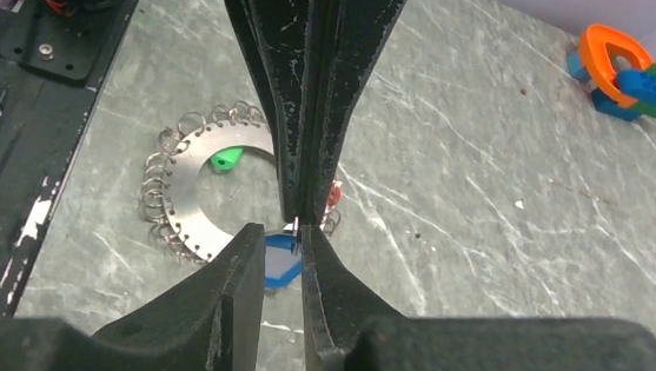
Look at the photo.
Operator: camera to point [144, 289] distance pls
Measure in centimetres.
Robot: 36.4 centimetres
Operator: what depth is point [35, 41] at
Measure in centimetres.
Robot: 39.9 centimetres
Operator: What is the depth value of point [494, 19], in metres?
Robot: 0.704 metres
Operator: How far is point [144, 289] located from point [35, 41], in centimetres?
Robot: 22.2 centimetres
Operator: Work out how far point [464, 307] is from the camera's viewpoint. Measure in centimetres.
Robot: 47.5 centimetres
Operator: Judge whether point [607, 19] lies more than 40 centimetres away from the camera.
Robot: yes
